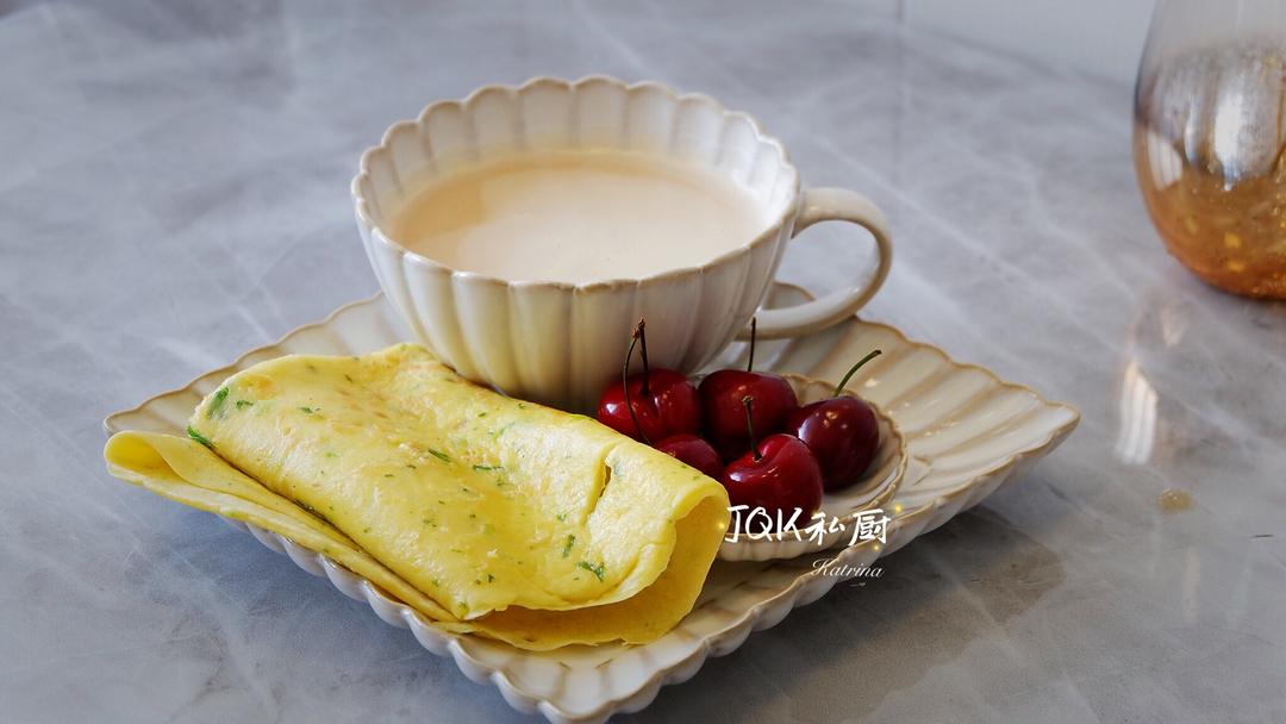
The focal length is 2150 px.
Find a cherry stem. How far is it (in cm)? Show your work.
Position in the image: (628, 382)
Edges: (640, 320), (644, 444)
Size in pixels = sqrt((644 - 640)**2 + (444 - 320)**2) = 124 px
Physical size ~ 2.8 cm
Depth = focal length * physical size / size in pixels = 2150 * 2.8 / 124 = 48.5 cm
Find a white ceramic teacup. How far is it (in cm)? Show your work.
Position in the image: (599, 312)
Edges: (360, 228), (888, 247)
Size in pixels = sqrt((888 - 360)**2 + (247 - 228)**2) = 528 px
Physical size ~ 12.8 cm
Depth = focal length * physical size / size in pixels = 2150 * 12.8 / 528 = 52.1 cm
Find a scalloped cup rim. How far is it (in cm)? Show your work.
Position in the image: (599, 284)
Edges: (349, 191), (800, 182)
Size in pixels = sqrt((800 - 349)**2 + (191 - 182)**2) = 451 px
Physical size ~ 10.8 cm
Depth = focal length * physical size / size in pixels = 2150 * 10.8 / 451 = 51.5 cm
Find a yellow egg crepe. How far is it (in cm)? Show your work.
Position in the image: (450, 494)
Edges: (116, 437), (707, 566)
Size in pixels = sqrt((707 - 116)**2 + (566 - 437)**2) = 605 px
Physical size ~ 13.2 cm
Depth = focal length * physical size / size in pixels = 2150 * 13.2 / 605 = 46.9 cm
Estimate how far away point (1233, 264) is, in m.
0.586
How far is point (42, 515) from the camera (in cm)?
51.3
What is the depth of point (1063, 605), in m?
0.479
